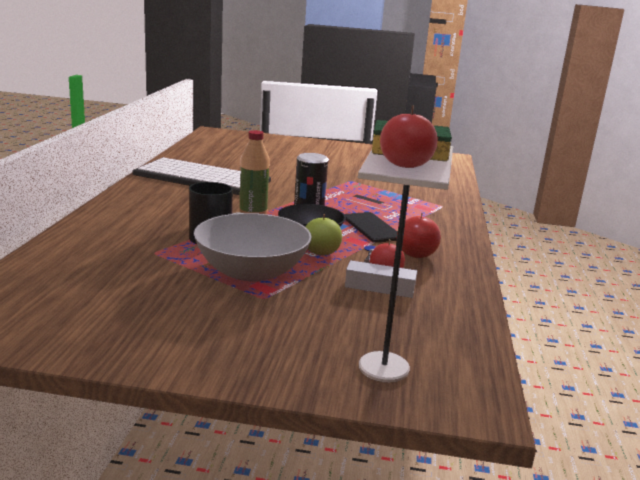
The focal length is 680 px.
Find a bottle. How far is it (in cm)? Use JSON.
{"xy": [254, 175], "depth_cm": 135.3}
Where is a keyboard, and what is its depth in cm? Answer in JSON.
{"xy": [188, 173], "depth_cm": 159.2}
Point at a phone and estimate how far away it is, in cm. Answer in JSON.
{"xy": [372, 227], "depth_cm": 137.0}
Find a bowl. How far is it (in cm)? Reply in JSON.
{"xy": [252, 242], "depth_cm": 121.6}
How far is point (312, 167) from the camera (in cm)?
138.4
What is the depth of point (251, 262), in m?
1.051
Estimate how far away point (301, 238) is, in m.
1.176
